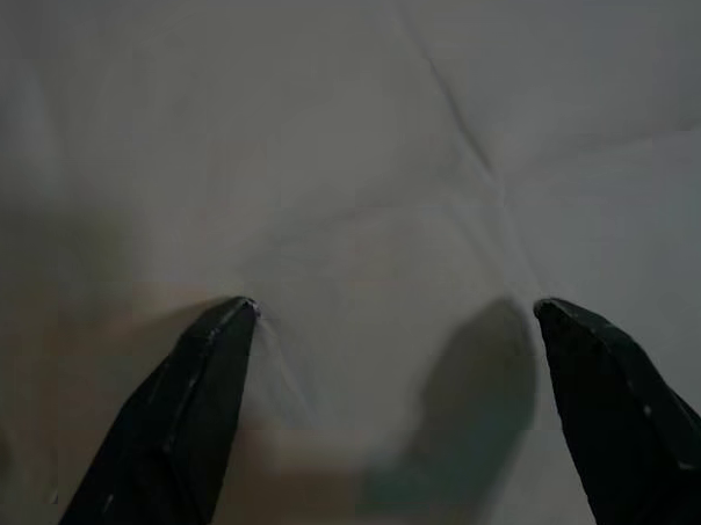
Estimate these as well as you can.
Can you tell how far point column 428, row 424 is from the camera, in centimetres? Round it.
11 cm
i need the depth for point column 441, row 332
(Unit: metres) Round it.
0.11 m
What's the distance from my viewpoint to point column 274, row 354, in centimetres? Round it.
11 cm
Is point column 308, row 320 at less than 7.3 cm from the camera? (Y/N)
N
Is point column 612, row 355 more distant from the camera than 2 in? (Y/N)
Y
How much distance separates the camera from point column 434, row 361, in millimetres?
112 mm
